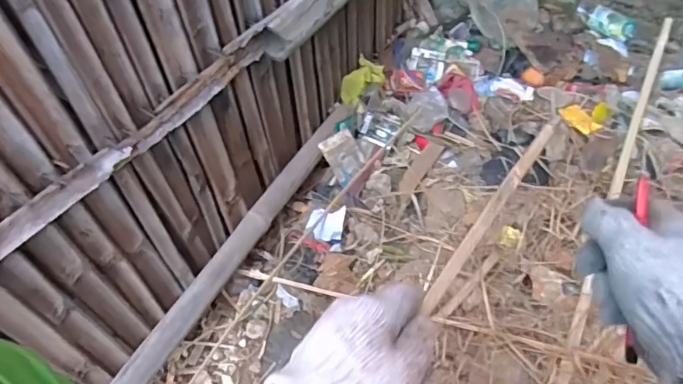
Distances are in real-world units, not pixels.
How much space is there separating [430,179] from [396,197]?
0.080m

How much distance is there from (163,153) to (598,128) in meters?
0.844

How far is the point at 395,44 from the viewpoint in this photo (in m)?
1.232

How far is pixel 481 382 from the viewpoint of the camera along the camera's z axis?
0.798 metres

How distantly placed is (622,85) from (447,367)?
0.739 m

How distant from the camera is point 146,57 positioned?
629mm

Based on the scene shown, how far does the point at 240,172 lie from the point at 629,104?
80.6 cm

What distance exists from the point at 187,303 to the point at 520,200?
1.981ft

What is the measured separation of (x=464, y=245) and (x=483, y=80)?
0.791m

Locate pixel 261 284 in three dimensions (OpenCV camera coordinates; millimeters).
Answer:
(-138, 159, 906)

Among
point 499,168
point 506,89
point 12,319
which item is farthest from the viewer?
point 506,89

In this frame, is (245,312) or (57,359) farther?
(245,312)

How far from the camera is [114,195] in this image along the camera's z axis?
0.656m

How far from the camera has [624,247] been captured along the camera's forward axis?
0.353m

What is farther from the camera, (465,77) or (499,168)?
(465,77)

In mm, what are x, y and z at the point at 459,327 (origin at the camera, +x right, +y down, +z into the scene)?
(187, 215, 835)

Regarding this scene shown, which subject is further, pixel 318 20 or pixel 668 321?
pixel 318 20

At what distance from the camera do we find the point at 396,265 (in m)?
0.937

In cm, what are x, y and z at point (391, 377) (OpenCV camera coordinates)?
(3.2, 12.0, 34.2)

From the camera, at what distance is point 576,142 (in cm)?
104.6

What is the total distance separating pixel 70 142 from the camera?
587mm

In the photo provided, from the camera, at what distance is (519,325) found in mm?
817

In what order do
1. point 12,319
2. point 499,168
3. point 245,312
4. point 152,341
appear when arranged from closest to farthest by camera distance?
point 12,319, point 152,341, point 245,312, point 499,168
